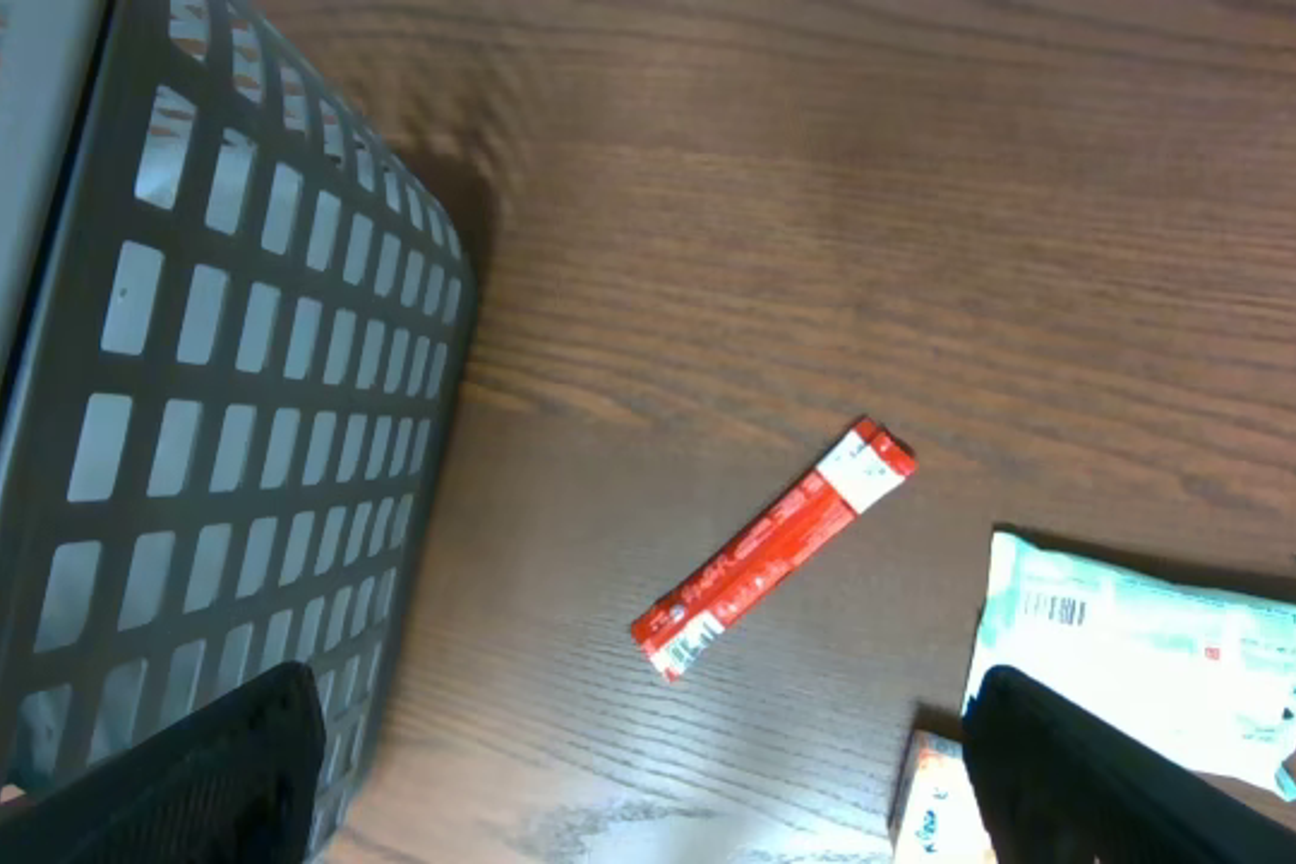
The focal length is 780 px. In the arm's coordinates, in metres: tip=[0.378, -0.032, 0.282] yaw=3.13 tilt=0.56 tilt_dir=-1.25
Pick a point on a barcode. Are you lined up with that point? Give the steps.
Barcode: at (1054, 608)
Spot straight below the gripper: (750, 543)
Offset right in the image ≈ 0.130 m
Offset up in the image ≈ -0.023 m
Image right, in the arm's axes = (cos(yaw), sin(yaw)) = (cos(3.13), sin(3.13)) = (-1.000, 0.012)
Image up, in the arm's axes = (-sin(yaw), cos(yaw)) = (-0.012, -1.000)
Move = offset right × image right + offset up × image up = 0.130 × (-1.000, 0.012) + (-0.023) × (-0.012, -1.000) = (-0.130, 0.025) m
Goal = tip + move = (0.378, -0.032) + (-0.130, 0.025) = (0.248, -0.007) m
Distance to move = √((-0.130)² + 0.025²) = 0.132 m
Lined up (within 0.02 m)? 0.132 ≥ 0.02, so no
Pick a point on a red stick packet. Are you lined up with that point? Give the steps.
Red stick packet: at (862, 469)
Spot straight below the gripper: (750, 543)
Offset right in the image ≈ 0.052 m
Offset up in the image ≈ 0.036 m
Image right, in the arm's axes = (cos(yaw), sin(yaw)) = (cos(3.13), sin(3.13)) = (-1.000, 0.012)
Image up, in the arm's axes = (-sin(yaw), cos(yaw)) = (-0.012, -1.000)
Move = offset right × image right + offset up × image up = 0.052 × (-1.000, 0.012) + 0.036 × (-0.012, -1.000) = (-0.052, -0.035) m
Goal = tip + move = (0.378, -0.032) + (-0.052, -0.035) = (0.326, -0.067) m
Distance to move = √((-0.052)² + (-0.035)²) = 0.063 m
Lined up (within 0.02 m)? 0.063 ≥ 0.02, so no
